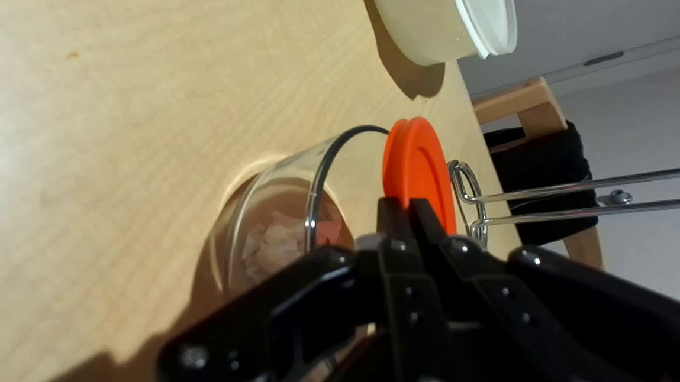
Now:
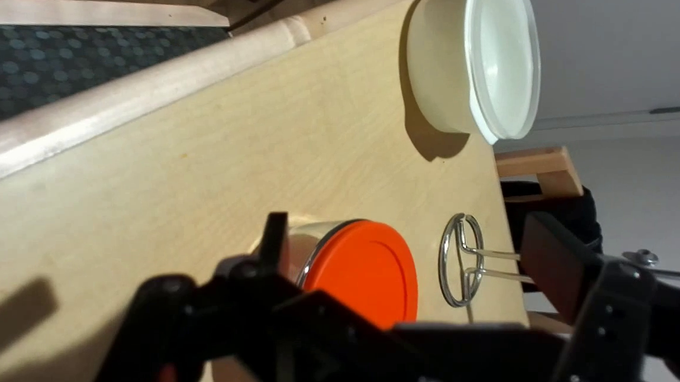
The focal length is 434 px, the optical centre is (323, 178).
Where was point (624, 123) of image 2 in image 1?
[562, 80]
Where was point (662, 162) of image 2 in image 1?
[606, 110]
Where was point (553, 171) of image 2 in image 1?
[534, 106]
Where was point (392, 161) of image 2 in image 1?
[373, 94]
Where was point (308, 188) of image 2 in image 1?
[278, 120]
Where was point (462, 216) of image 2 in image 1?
[456, 163]
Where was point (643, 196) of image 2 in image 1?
[597, 145]
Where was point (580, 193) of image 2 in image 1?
[565, 127]
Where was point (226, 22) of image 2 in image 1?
out of view
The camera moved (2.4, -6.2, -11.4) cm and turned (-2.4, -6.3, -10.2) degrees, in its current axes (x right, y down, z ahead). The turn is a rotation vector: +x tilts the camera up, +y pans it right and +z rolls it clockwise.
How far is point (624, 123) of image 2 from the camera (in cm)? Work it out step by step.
In image 1: (562, 80)
Lens distortion: small
With the camera's turn undone = (562, 80) rotated by (2.4, 6.3, 10.2) degrees = (648, 105)
Shift in x = 648 − 624 = 24 px
Pixels from centre = 648 − 323 = 325 px
Depth = (focal length × move right − pixels from centre × move ahead) ÷ shift = (434 × 2.4 − 325 × (-11.4)) ÷ 24 = (1041.6 − (-3705)) ÷ 24 = 4746.6 ÷ 24 = 197.8 cm
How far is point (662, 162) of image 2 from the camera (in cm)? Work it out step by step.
In image 1: (606, 110)
Lens distortion: small
With the camera's turn undone = (606, 110) rotated by (2.4, 6.3, 10.2) degrees = (691, 145)
Shift in x = 691 − 662 = 29 px
Pixels from centre = 691 − 323 = 368 px
Depth = (focal length × move right − pixels from centre × move ahead) ÷ shift = (434 × 2.4 − 368 × (-11.4)) ÷ 29 = (1041.6 − (-4195.2)) ÷ 29 = 5236.8 ÷ 29 = 180.6 cm
